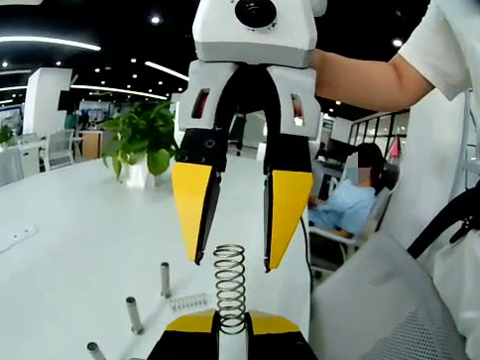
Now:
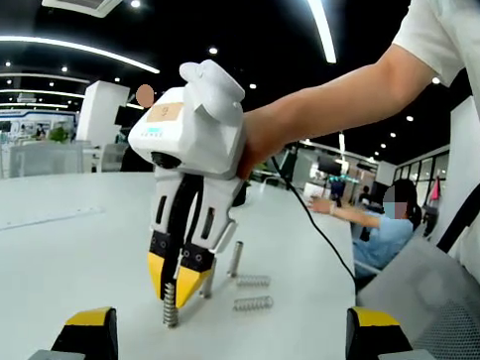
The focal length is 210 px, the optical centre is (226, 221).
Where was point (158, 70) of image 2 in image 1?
[99, 47]
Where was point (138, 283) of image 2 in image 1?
[73, 325]
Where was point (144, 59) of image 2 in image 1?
[84, 37]
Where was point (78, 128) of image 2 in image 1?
[24, 121]
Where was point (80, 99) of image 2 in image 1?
[24, 90]
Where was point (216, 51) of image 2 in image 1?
[159, 19]
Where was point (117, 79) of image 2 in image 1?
[58, 63]
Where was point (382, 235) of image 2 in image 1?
[341, 199]
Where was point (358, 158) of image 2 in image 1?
hidden
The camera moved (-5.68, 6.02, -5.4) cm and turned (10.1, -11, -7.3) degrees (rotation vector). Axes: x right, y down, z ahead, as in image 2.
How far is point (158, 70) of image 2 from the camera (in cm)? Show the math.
Same point in image 1: (99, 47)
Lens distortion: too large to triangulate
Estimated depth ≈ 383.8 cm
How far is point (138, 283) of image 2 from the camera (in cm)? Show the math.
Same point in image 1: (73, 325)
Lens distortion: too large to triangulate
Estimated depth ≈ 25.3 cm
